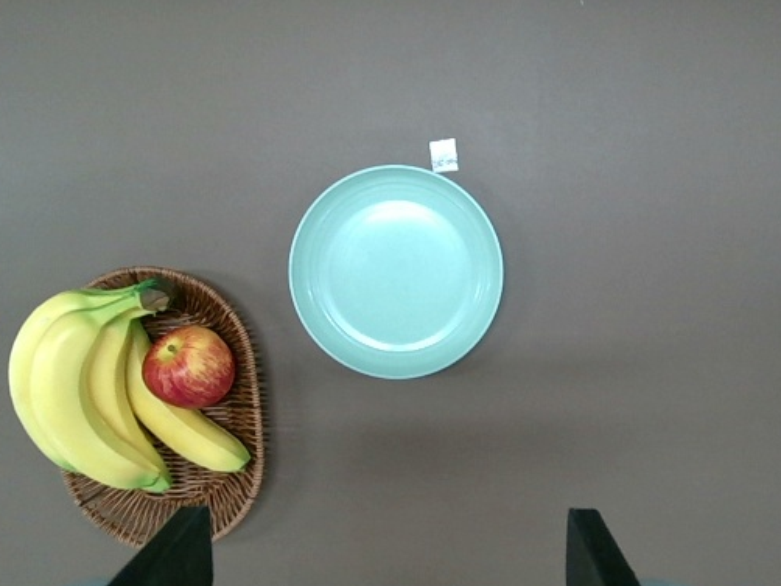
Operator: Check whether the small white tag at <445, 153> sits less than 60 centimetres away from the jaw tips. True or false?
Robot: True.
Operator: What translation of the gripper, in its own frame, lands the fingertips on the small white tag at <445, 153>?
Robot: 2.5 centimetres to the right, 15.7 centimetres up, 41.5 centimetres forward.
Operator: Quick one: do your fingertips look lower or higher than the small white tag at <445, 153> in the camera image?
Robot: Lower.
